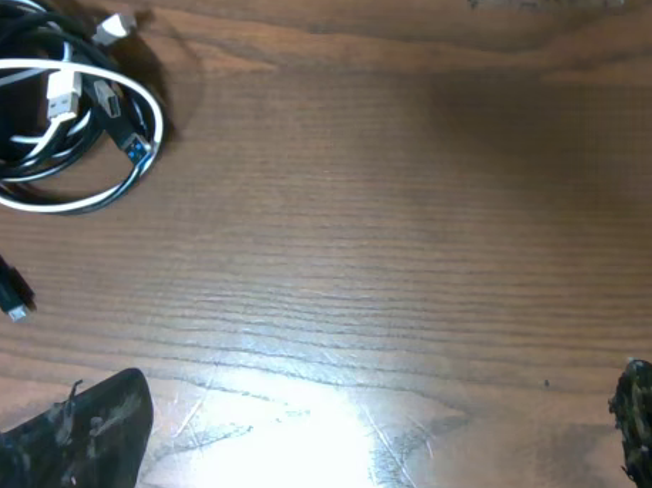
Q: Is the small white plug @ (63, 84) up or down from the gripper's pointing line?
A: Up
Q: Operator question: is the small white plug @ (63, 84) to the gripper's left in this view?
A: Yes
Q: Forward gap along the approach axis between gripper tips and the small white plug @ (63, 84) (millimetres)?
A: About 150 mm
